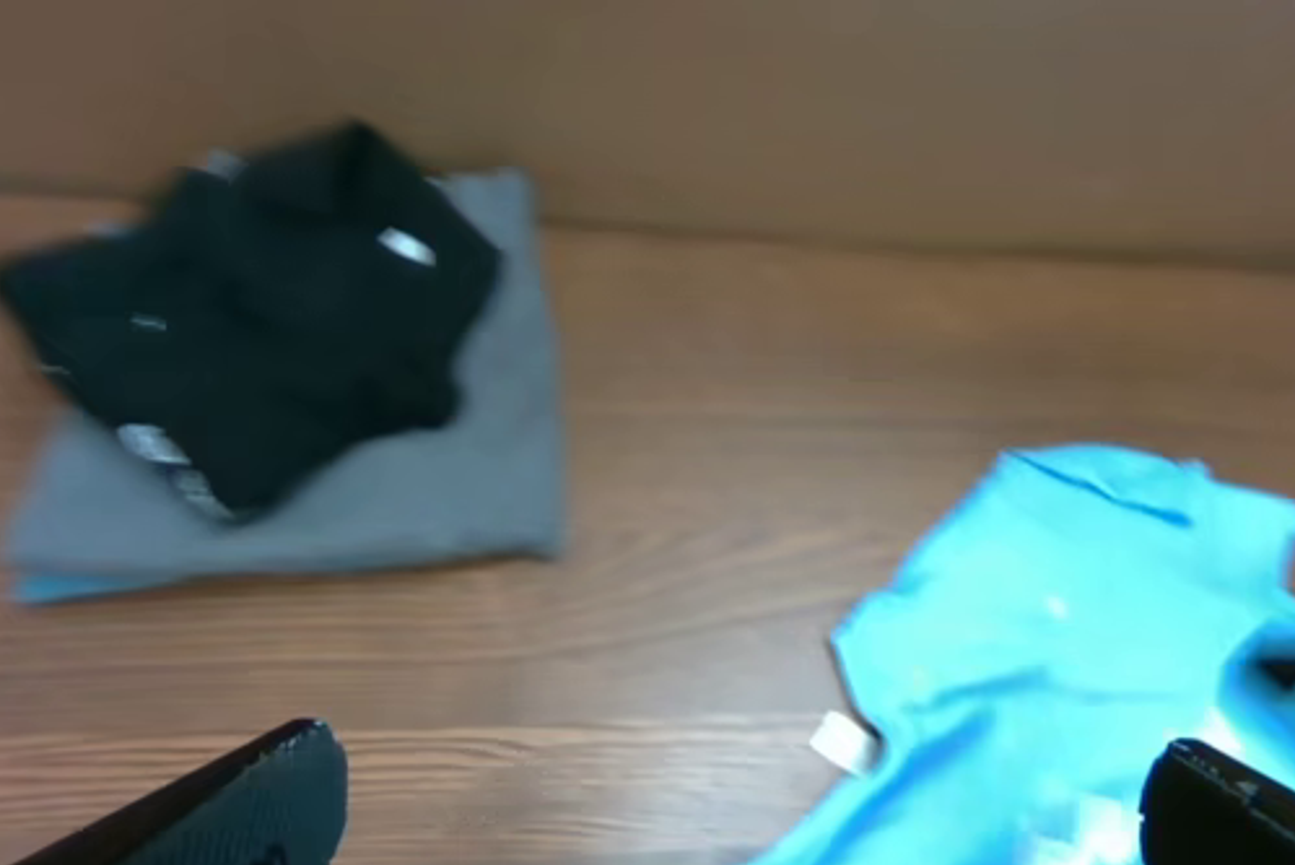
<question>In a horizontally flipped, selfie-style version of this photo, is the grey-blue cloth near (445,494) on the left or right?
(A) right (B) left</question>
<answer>A</answer>
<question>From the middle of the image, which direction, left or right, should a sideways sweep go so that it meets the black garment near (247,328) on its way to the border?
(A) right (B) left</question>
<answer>B</answer>
